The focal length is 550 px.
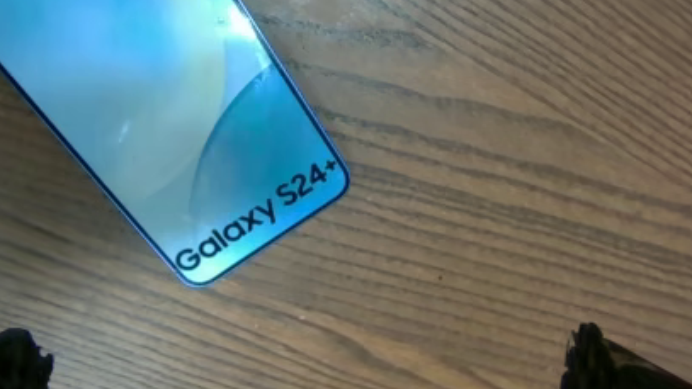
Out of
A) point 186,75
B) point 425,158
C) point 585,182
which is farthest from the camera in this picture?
point 585,182

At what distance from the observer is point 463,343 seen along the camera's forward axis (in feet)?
0.871

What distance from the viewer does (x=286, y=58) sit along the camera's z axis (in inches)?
7.67

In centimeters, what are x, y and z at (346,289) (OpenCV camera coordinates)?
(0.0, 4.0, 23.7)

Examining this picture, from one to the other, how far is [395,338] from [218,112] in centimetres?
13.2

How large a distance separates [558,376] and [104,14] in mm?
266

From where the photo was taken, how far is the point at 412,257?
0.788 ft

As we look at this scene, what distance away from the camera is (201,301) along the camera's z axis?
22.0 centimetres

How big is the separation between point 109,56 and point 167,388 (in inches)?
5.47

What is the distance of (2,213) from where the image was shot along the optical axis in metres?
0.187

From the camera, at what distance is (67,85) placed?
17.0 cm

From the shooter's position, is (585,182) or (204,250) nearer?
(204,250)

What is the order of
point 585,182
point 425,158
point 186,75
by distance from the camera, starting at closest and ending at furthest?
point 186,75 < point 425,158 < point 585,182

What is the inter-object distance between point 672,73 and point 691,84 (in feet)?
0.039

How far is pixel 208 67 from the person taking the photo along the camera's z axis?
0.179 metres

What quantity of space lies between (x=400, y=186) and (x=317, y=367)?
9.0 cm

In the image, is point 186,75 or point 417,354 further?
point 417,354

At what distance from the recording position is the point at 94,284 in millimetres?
205

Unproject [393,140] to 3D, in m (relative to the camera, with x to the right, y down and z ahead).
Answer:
(0.018, -0.022, 0.218)

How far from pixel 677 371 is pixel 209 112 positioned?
0.943 feet

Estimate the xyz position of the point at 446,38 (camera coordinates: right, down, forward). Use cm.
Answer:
(3.8, -5.9, 20.9)

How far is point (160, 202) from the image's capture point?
0.192 m

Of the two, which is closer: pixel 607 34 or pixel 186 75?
pixel 186 75
